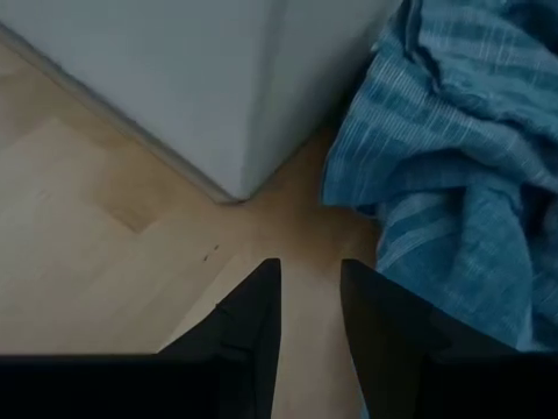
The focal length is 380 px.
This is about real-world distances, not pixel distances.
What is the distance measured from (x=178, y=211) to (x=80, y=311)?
63 millimetres

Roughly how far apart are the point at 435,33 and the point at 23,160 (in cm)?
20.8

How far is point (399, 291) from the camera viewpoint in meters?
0.084

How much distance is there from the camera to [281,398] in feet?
0.510

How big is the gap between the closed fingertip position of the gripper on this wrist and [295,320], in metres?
0.071

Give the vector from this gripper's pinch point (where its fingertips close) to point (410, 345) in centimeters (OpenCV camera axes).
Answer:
(1.2, 0.3, -4.6)

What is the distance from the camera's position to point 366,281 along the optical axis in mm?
90

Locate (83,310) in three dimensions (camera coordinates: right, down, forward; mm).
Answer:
(-84, 43, 160)

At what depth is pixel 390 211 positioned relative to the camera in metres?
0.179

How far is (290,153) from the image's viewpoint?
8.58 inches

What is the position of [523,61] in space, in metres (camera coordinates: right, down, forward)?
(0.109, -0.066, 0.166)

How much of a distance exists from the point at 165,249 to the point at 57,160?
0.077 meters

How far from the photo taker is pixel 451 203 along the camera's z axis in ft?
0.543

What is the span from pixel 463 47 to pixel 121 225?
178 mm

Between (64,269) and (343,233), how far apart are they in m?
0.136

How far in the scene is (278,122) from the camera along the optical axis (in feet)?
0.574

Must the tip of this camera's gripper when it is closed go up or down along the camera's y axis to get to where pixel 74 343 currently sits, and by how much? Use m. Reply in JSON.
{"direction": "down", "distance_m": 0.035}

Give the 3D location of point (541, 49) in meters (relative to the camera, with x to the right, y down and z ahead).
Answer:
(0.117, -0.072, 0.168)

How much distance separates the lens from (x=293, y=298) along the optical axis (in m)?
0.179

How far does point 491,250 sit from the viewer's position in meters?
0.148

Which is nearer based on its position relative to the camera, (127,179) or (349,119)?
(349,119)

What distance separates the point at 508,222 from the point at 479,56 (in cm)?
7.4

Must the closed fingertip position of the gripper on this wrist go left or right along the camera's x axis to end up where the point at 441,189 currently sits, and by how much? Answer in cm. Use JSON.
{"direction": "right", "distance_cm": 6.1}

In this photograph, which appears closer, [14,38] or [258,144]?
[258,144]

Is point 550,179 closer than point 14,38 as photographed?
Yes
